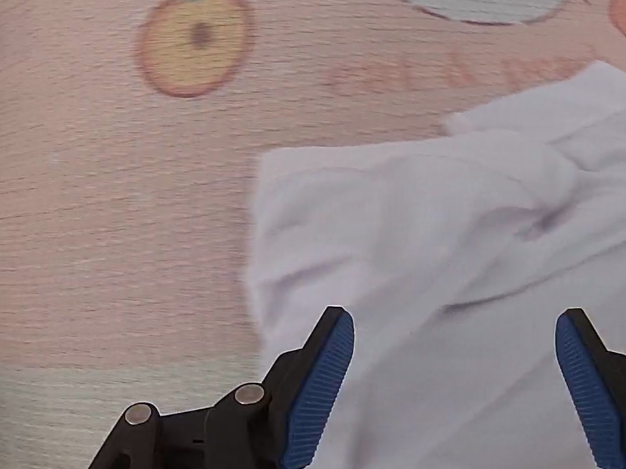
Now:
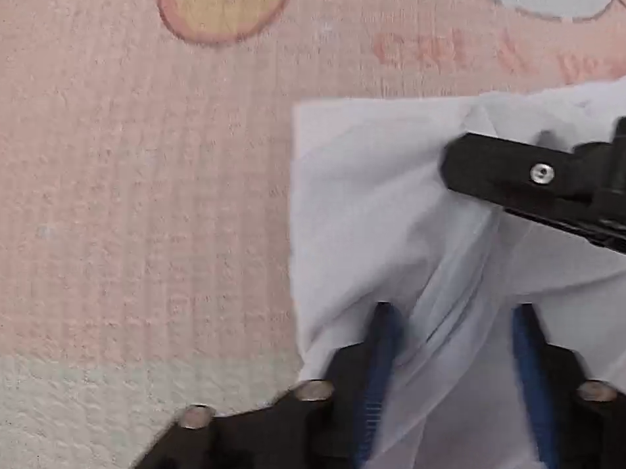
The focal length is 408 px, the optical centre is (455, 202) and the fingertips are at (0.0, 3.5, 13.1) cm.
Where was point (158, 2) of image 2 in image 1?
[139, 62]
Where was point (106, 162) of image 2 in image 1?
[115, 207]
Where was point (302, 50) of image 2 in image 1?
[266, 92]
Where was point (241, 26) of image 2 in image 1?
[212, 77]
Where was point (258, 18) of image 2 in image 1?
[225, 67]
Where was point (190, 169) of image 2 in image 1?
[185, 207]
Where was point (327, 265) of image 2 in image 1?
[293, 285]
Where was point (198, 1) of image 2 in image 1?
[173, 59]
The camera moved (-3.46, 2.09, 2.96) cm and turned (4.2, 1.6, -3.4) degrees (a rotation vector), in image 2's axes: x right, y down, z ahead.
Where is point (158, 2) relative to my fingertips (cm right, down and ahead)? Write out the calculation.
Match in image 1: (139, 62)
Lens distortion: too large to triangulate
Estimated depth ≈ 14.4 cm
Right of the camera ≈ -14.8 cm
Down from the camera ≈ -10.0 cm
Offset = (right, down, depth) - fingertips = (-14.8, -10.0, 14.4) - (0.0, 3.5, 13.1) = (-14.8, -13.5, 1.3) cm
Between the fingers? no
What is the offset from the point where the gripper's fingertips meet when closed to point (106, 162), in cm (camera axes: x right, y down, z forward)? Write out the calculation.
Match in image 1: (115, 207)
Lens distortion: too large to triangulate
Estimated depth ≈ 12.8 cm
Right of the camera ≈ -15.2 cm
Down from the camera ≈ -1.7 cm
Offset = (right, down, depth) - fingertips = (-15.2, -1.7, 12.8) - (0.0, 3.5, 13.1) = (-15.2, -5.2, -0.3) cm
Between the fingers? no
